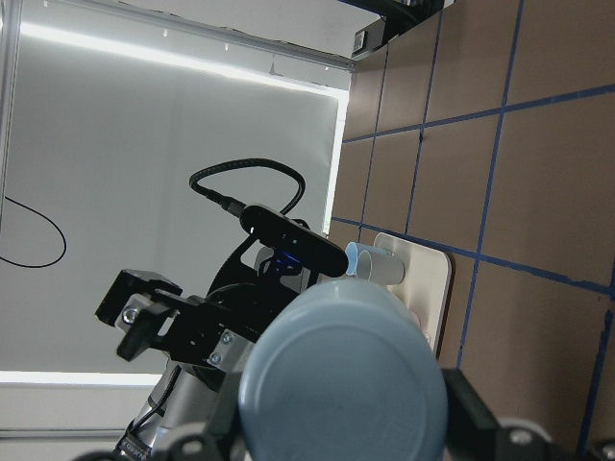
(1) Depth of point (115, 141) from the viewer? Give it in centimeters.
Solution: 140.9 cm
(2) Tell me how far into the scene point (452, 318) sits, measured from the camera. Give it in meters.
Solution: 0.779 m
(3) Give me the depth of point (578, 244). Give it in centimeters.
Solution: 55.6 cm
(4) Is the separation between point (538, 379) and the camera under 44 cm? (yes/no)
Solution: no
